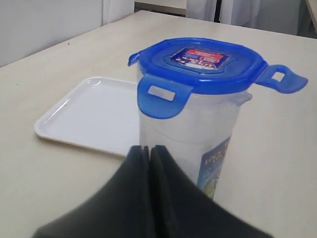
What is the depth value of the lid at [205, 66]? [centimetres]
18.3

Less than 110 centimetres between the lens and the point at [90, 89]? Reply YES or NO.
YES

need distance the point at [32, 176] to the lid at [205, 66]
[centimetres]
24.7

